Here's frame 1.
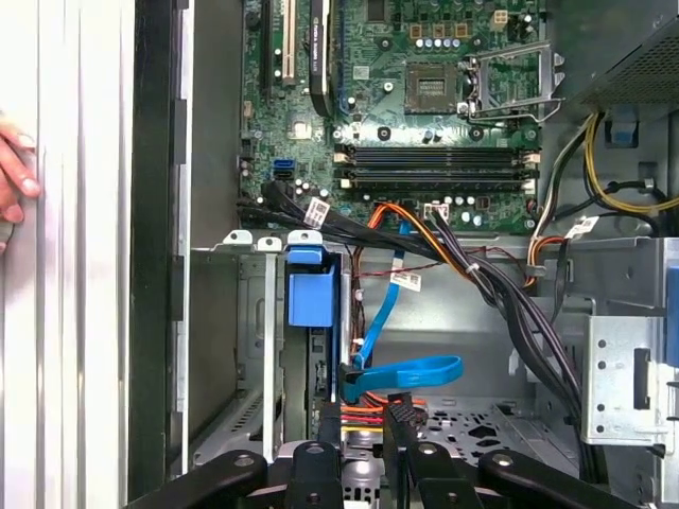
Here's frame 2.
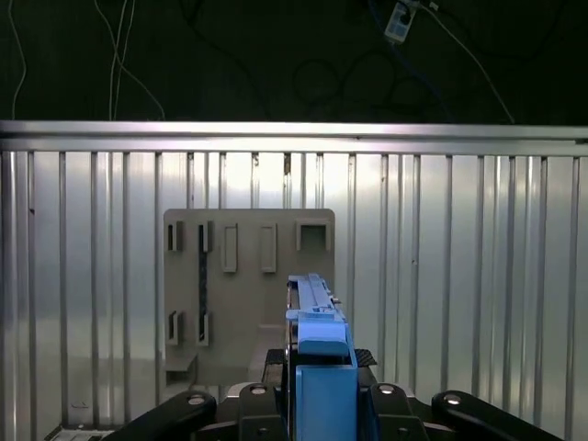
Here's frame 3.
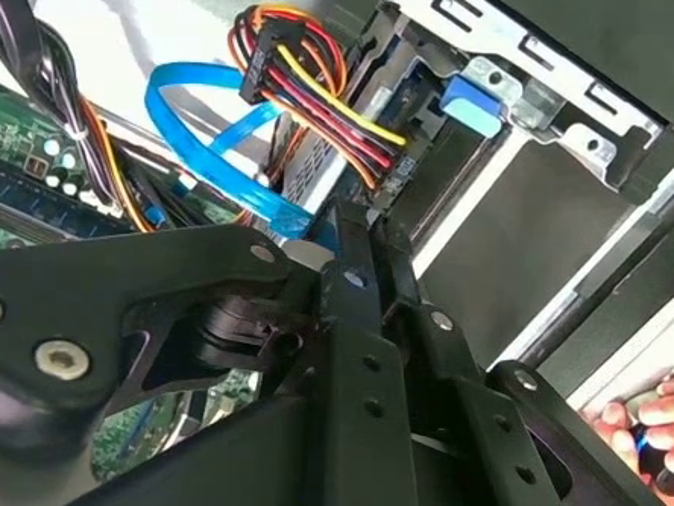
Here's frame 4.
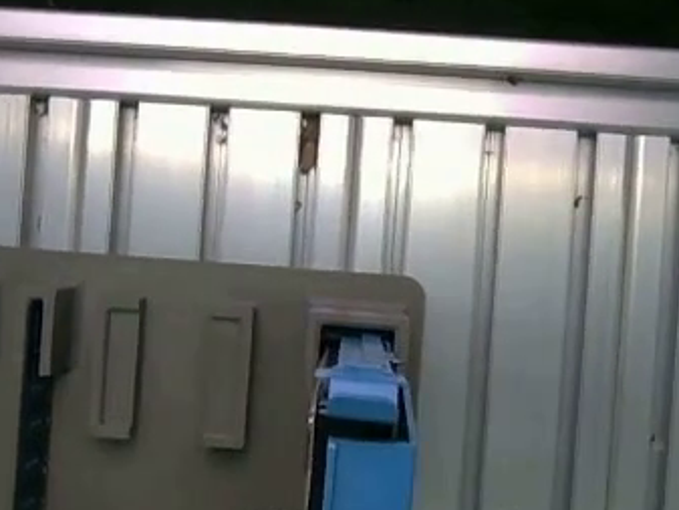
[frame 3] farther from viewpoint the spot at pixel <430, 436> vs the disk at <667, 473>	The disk at <667, 473>.
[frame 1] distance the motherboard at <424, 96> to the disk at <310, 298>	224 mm.
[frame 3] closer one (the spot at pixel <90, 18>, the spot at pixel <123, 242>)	The spot at pixel <123, 242>.
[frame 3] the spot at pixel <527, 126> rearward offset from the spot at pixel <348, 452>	100 mm.
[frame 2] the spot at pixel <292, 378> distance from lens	130 mm.
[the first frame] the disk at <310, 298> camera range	212 mm.
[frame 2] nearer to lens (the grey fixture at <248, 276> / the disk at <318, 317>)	The disk.
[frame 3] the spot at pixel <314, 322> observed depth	108 mm.
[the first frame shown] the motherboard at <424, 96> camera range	348 mm.
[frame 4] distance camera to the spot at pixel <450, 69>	344 mm.
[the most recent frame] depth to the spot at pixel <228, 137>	346 mm.
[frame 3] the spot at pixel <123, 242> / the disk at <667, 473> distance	436 mm.
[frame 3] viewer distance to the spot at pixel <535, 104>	169 mm.
